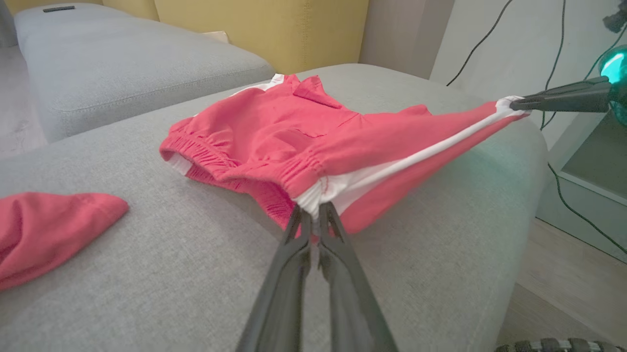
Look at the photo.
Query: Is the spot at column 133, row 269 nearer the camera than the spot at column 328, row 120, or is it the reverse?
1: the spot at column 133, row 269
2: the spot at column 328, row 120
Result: 1
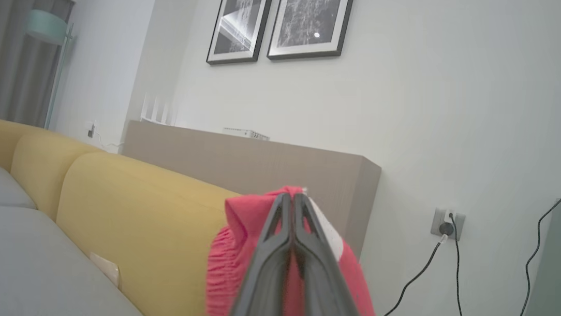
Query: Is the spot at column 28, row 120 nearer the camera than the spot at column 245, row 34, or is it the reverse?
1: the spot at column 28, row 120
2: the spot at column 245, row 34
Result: 2
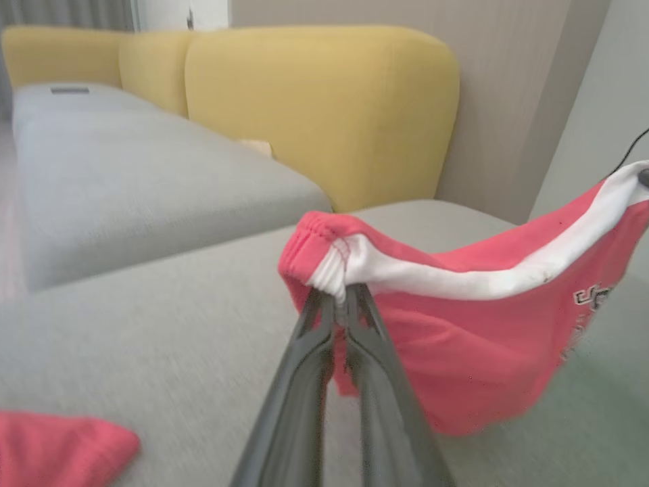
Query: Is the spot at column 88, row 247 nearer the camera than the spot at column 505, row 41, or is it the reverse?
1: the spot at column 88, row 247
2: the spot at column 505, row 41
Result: 1
